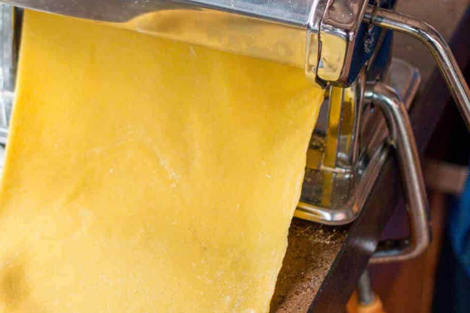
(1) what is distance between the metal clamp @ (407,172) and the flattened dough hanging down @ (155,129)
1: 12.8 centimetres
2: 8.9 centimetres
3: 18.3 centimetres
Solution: 1
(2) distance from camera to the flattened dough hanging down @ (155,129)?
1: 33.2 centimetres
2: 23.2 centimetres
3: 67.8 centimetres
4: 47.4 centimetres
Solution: 3
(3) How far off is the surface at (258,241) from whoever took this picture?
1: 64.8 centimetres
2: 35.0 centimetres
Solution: 1
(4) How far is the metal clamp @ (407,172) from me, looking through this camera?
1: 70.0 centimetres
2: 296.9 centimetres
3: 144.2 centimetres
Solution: 1
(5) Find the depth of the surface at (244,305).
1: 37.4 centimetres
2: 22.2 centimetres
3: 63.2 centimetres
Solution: 3
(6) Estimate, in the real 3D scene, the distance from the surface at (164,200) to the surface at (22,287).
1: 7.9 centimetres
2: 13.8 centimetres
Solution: 1
